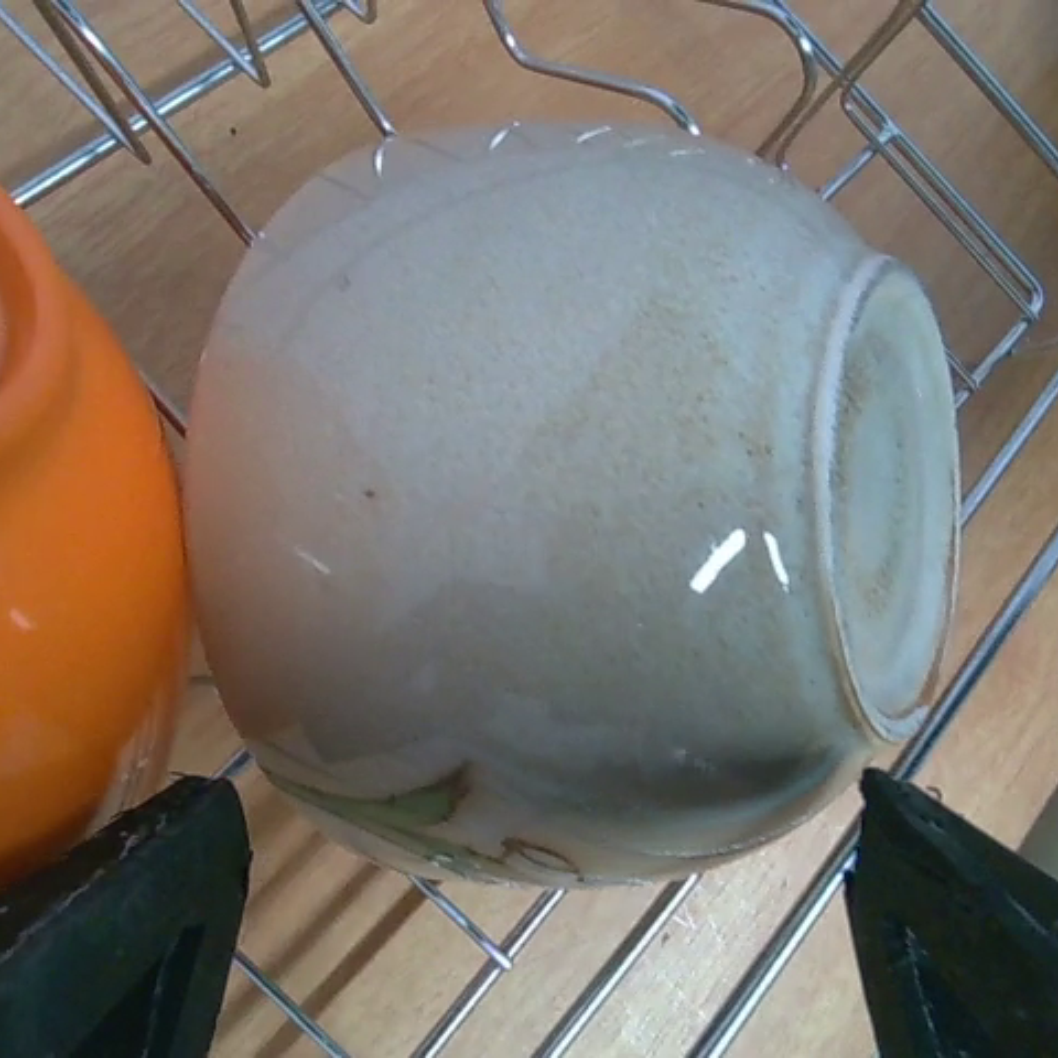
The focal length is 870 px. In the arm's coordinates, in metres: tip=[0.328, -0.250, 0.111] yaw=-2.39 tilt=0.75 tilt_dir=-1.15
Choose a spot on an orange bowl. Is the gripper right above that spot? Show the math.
Orange bowl: at (12, 583)
Spot straight below the gripper: (543, 828)
Offset right in the image ≈ -0.052 m
Offset up in the image ≈ 0.022 m
Image right, in the arm's axes = (cos(yaw), sin(yaw)) = (cos(-2.39), sin(-2.39)) = (-0.731, -0.683)
Image up, in the arm's axes = (-sin(yaw), cos(yaw)) = (0.683, -0.731)
Move = offset right · image right + offset up · image up = -0.052 · (-0.731, -0.683) + 0.022 · (0.683, -0.731) = (0.053, 0.019) m
Goal = tip + move = (0.328, -0.250) + (0.053, 0.019) = (0.381, -0.231) m
Length of the move = √(0.053² + 0.019²) = 0.056 m
Lined up (within 0.02 m)? 0.056 ≥ 0.02, so no
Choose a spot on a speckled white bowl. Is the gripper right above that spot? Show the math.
Speckled white bowl: at (576, 494)
Spot straight below the gripper: (543, 828)
Offset right in the image ≈ -0.003 m
Offset up in the image ≈ 0.032 m
Image right, in the arm's axes = (cos(yaw), sin(yaw)) = (cos(-2.39), sin(-2.39)) = (-0.731, -0.683)
Image up, in the arm's axes = (-sin(yaw), cos(yaw)) = (0.683, -0.731)
Move = offset right · image right + offset up · image up = -0.003 · (-0.731, -0.683) + 0.032 · (0.683, -0.731) = (0.024, -0.021) m
Goal = tip + move = (0.328, -0.250) + (0.024, -0.021) = (0.352, -0.271) m
Length of the move = √(0.024² + (-0.021)²) = 0.032 m
Lined up (within 0.02 m)? 0.032 ≥ 0.02, so no
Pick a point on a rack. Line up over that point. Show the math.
Rack: at (95, 76)
Spot straight below the gripper: (543, 828)
Offset right in the image ≈ -0.083 m
Offset up in the image ≈ 0.160 m
Image right, in the arm's axes = (cos(yaw), sin(yaw)) = (cos(-2.39), sin(-2.39)) = (-0.731, -0.683)
Image up, in the arm's axes = (-sin(yaw), cos(yaw)) = (0.683, -0.731)
Move = offset right · image right + offset up · image up = -0.083 · (-0.731, -0.683) + 0.160 · (0.683, -0.731) = (0.170, -0.060) m
Goal = tip + move = (0.328, -0.250) + (0.170, -0.060) = (0.498, -0.310) m
Length of the move = √(0.170² + (-0.060)²) = 0.180 m
Lined up before the move (within 0.02 m)? 0.180 ≥ 0.02, so no
